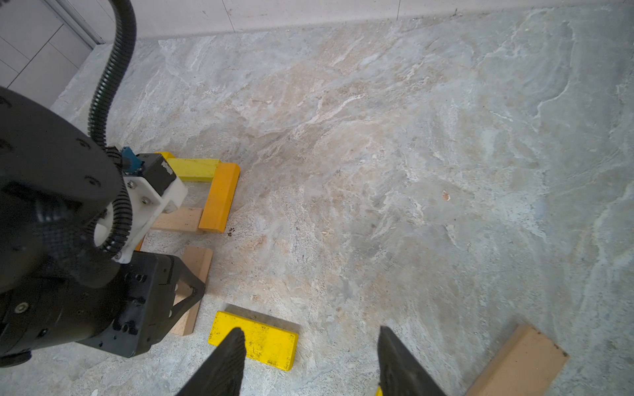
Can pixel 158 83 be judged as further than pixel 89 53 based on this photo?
No

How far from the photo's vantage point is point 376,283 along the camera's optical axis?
235mm

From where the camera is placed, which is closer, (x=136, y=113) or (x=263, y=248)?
(x=263, y=248)

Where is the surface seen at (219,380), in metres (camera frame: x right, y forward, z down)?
(-0.027, 0.069, 0.049)

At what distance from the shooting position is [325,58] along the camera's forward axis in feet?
1.25

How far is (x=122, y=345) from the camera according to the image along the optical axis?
16.5 cm

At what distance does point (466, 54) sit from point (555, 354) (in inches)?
13.87

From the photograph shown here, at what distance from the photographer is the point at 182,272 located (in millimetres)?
216

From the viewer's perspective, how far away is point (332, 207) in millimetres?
278

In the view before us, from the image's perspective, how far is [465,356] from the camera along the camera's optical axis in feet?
0.65

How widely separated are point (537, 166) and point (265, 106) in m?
0.36

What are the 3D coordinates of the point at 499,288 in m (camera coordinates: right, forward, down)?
(0.184, 0.212, 0.070)

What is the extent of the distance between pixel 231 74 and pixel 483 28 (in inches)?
16.42

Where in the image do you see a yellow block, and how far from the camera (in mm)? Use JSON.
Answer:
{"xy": [264, 340], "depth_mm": 225}

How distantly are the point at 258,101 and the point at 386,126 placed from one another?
0.702ft

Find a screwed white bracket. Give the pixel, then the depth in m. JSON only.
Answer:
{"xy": [154, 199], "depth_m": 0.193}

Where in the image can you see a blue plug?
[133, 162]

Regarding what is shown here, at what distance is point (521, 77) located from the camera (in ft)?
0.96

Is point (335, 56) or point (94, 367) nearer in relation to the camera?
point (94, 367)

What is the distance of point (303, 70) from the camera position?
0.38 m
